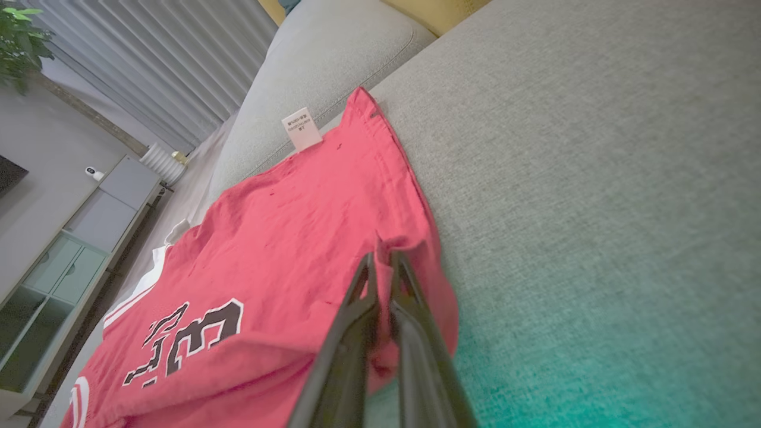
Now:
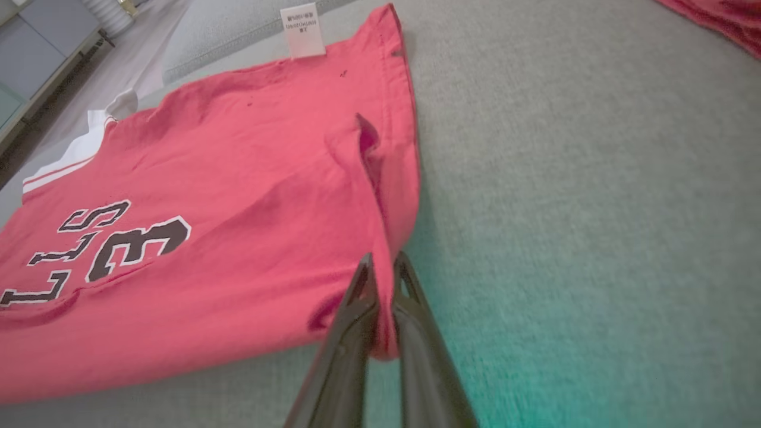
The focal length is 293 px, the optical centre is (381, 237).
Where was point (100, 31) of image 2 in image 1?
[161, 182]
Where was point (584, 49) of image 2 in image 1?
[626, 59]
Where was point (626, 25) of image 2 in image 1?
[663, 19]
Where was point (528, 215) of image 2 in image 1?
[660, 275]
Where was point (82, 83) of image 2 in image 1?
[152, 228]
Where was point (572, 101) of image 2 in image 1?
[644, 117]
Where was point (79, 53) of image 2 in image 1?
[147, 204]
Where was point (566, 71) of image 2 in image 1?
[618, 86]
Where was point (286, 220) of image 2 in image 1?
hidden
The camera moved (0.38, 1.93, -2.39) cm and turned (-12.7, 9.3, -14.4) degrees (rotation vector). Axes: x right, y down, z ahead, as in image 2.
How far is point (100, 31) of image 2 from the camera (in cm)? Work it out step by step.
In image 1: (161, 182)
Lens distortion: too large to triangulate
Depth by eye ≈ 227.2 cm
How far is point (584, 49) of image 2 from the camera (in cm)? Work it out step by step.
In image 1: (626, 59)
Lens distortion: too large to triangulate
Depth by eye ≈ 15.6 cm
